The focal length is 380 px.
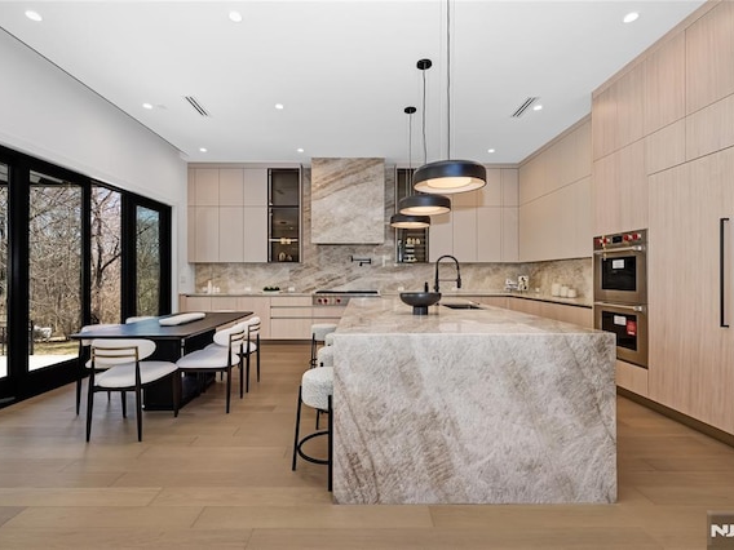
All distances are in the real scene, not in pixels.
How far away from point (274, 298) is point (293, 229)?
4.08 feet

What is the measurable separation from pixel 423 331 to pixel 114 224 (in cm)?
469

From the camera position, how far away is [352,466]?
1921 millimetres

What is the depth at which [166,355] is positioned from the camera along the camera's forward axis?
11.2 feet

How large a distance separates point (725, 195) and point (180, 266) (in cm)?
654

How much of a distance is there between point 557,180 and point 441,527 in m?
4.75

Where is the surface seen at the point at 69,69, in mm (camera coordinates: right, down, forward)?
(-2773, -1921, 3634)

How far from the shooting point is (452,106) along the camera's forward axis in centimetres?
424

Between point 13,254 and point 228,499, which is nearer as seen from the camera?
point 228,499

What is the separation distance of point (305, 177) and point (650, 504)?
6.05 meters

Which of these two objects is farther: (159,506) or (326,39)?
(326,39)

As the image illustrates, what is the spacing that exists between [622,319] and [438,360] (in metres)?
2.58

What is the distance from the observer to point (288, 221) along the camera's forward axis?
6534mm

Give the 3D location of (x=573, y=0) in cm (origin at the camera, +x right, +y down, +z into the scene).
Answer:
(143, -190, 262)

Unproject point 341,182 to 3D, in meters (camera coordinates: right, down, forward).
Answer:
(-0.39, -1.46, 6.05)

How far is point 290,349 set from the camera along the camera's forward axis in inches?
235

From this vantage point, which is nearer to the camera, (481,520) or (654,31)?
(481,520)

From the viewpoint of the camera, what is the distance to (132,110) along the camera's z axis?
4520 millimetres

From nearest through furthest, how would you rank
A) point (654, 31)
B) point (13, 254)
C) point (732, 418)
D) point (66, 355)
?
point (732, 418)
point (654, 31)
point (13, 254)
point (66, 355)

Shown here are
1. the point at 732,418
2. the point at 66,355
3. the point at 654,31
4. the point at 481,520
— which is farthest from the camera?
the point at 66,355

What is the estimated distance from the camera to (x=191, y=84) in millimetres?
3867

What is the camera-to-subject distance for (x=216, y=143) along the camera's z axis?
5558 millimetres

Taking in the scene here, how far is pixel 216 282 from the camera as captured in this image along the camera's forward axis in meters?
6.78
